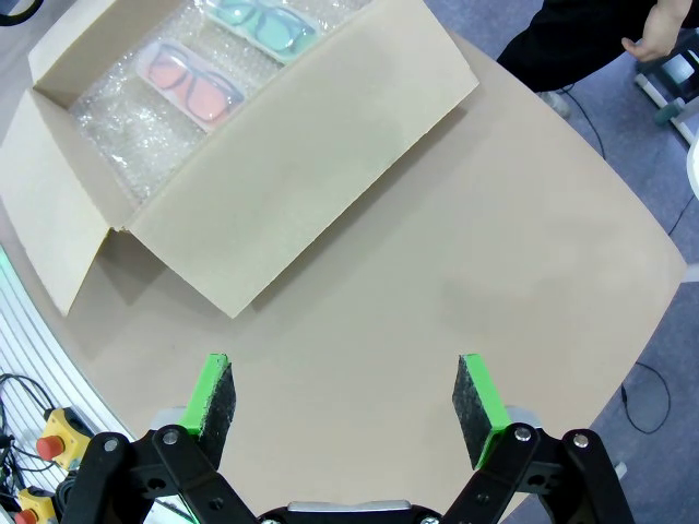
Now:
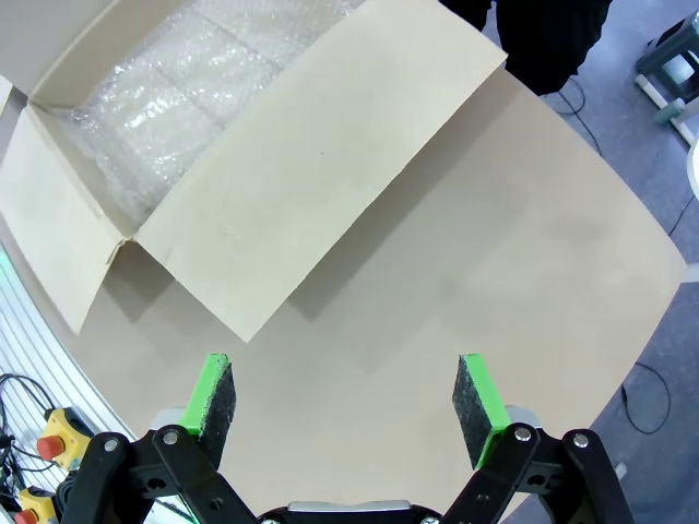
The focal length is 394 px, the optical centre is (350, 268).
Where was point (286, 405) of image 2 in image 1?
[285, 405]
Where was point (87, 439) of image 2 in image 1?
[87, 439]
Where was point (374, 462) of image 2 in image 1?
[373, 462]
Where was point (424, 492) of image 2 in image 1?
[423, 492]
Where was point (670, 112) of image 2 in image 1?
[669, 112]
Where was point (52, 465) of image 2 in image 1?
[52, 465]
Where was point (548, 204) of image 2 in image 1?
[548, 204]
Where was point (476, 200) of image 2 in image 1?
[475, 200]
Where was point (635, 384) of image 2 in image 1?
[634, 384]
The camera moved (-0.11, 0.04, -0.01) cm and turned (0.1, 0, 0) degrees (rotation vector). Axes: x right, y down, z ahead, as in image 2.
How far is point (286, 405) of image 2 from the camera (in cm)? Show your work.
Same point in image 1: (285, 405)
Lens distortion: small
Without the rotation = (285, 405) rotated by (-0.1, 0, 0) degrees = (285, 406)
Parallax in x = 285 − 286 = -1 px, too small to triangulate
Depth by eye ≈ 37.8 cm
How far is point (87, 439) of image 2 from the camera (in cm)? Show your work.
Same point in image 1: (87, 439)
Lens distortion: too large to triangulate
Depth by eye ≈ 50.2 cm
